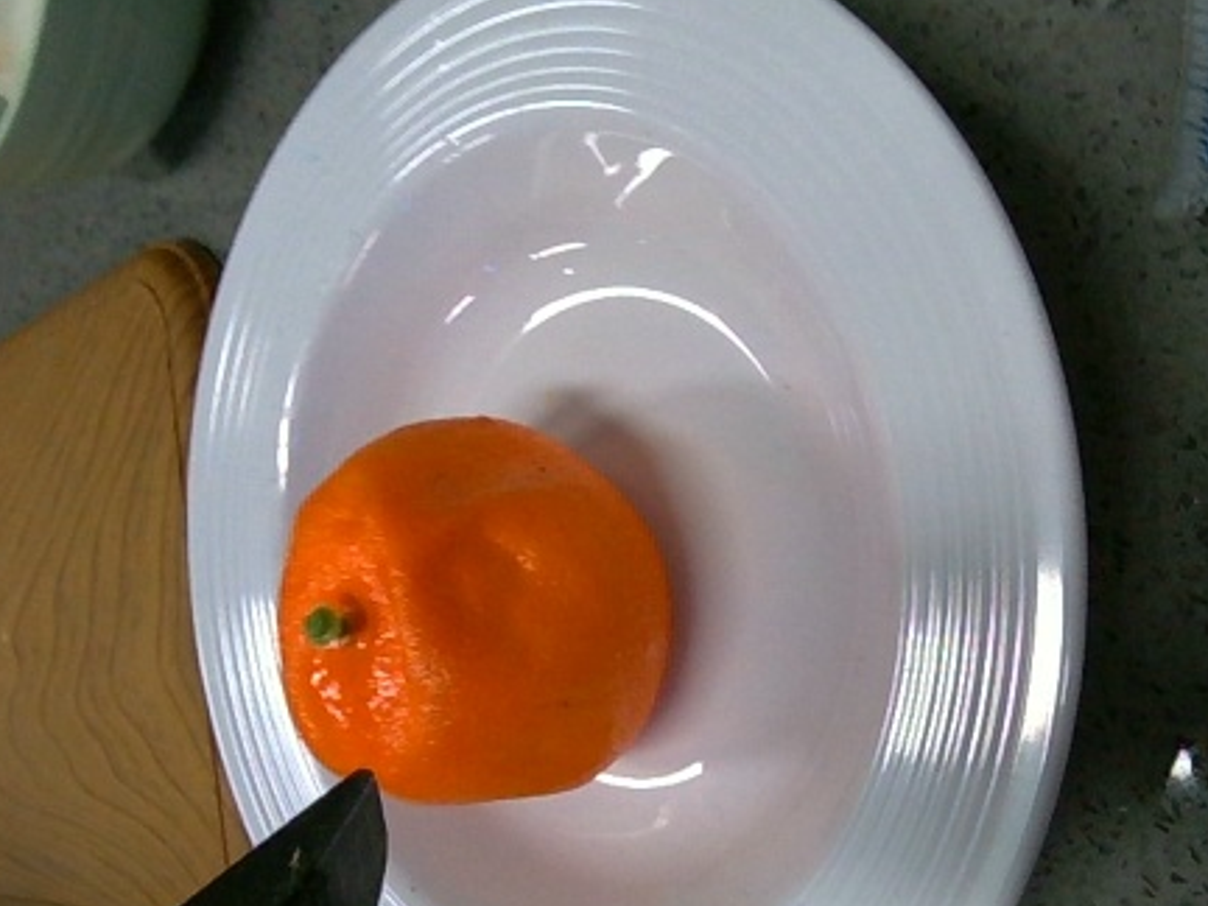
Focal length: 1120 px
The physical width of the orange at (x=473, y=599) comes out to 7.0 centimeters.
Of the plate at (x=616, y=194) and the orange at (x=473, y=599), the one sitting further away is the plate.
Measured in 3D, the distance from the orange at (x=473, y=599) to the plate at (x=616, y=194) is 8.4 centimeters.
